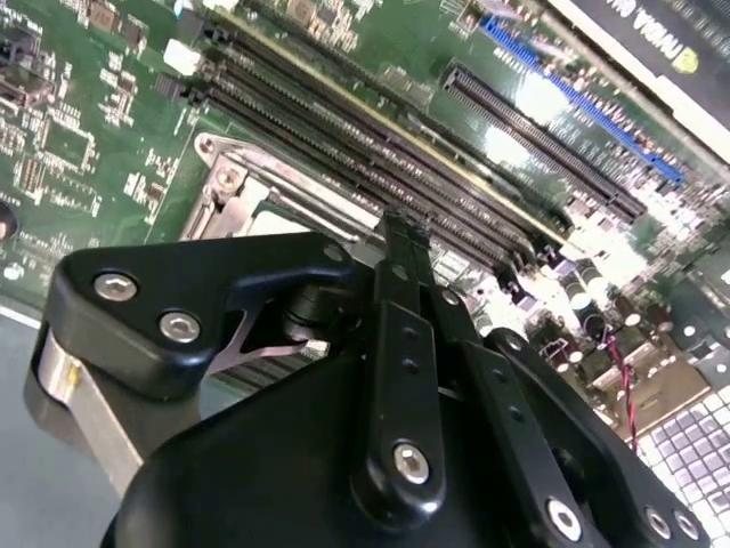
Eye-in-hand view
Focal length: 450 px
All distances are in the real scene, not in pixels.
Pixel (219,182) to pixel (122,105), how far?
42 mm
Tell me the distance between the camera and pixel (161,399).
71 mm
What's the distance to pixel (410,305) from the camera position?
106 mm
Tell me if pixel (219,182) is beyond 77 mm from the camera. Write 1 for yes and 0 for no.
1
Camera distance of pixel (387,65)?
149 mm
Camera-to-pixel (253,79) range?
149 mm
